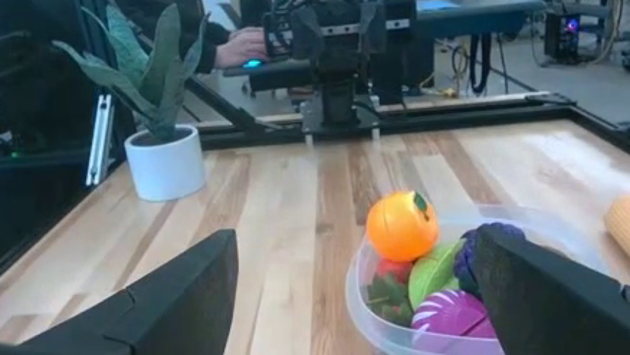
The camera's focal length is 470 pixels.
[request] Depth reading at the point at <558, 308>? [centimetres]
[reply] 7.5
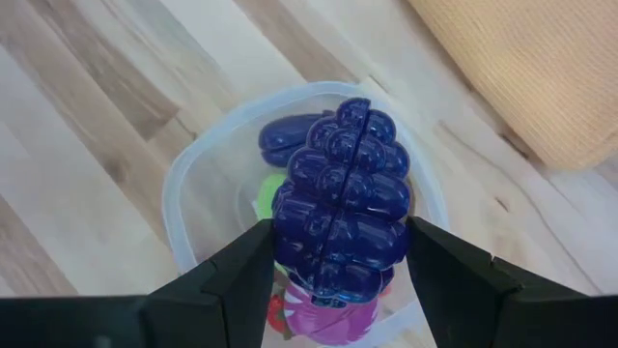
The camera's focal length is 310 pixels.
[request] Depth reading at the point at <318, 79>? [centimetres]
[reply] 24.6
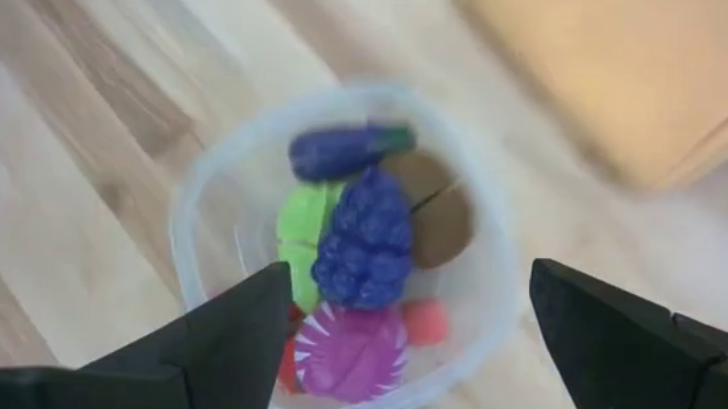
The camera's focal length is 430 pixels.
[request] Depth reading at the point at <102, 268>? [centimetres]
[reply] 28.7
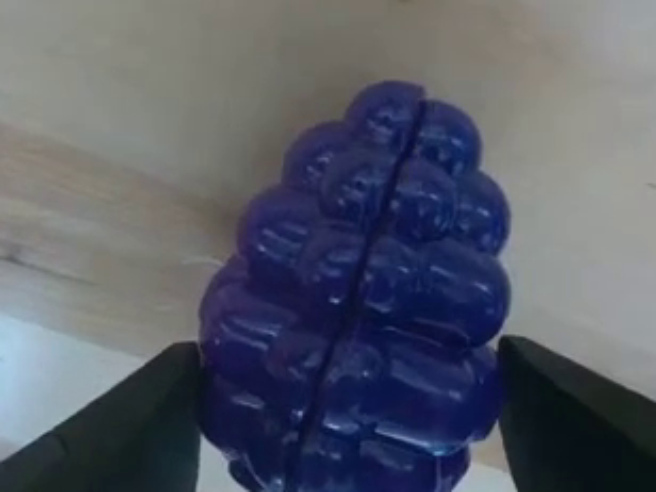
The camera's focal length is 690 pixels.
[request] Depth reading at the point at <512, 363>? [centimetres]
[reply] 10.0
